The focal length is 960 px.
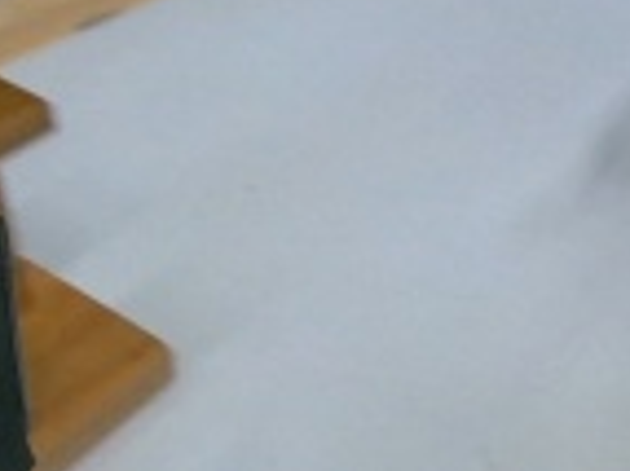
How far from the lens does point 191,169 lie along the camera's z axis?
1.239 ft

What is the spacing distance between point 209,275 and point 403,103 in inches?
5.26

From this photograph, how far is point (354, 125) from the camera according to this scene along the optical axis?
40.2 centimetres

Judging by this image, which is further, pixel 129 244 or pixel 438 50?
pixel 438 50

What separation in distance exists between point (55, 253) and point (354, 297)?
0.345 ft

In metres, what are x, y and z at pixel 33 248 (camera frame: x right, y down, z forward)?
(-0.097, 0.004, 0.343)

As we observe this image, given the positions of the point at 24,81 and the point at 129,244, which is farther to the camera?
the point at 24,81

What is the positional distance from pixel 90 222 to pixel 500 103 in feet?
0.60

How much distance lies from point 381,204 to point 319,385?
3.65 inches

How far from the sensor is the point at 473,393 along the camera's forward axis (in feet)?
0.94

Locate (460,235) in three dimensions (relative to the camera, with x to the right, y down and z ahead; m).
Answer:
(0.053, 0.000, 0.345)

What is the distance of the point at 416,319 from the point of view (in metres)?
0.31

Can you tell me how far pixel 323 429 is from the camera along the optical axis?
0.28 m

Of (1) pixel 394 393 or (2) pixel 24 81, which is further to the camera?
(2) pixel 24 81

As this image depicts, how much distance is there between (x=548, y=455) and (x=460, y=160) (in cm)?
14.7

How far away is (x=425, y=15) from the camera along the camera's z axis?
0.48 meters

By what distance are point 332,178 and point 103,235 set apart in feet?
0.29

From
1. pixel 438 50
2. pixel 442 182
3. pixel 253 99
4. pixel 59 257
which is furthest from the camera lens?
pixel 438 50

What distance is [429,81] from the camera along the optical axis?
42.9cm

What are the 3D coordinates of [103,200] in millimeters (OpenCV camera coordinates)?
(-77, -13, 363)

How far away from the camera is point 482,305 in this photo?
318 mm

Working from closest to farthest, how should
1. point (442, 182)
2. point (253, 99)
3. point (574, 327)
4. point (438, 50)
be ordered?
point (574, 327) < point (442, 182) < point (253, 99) < point (438, 50)

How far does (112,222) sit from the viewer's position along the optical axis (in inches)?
13.87
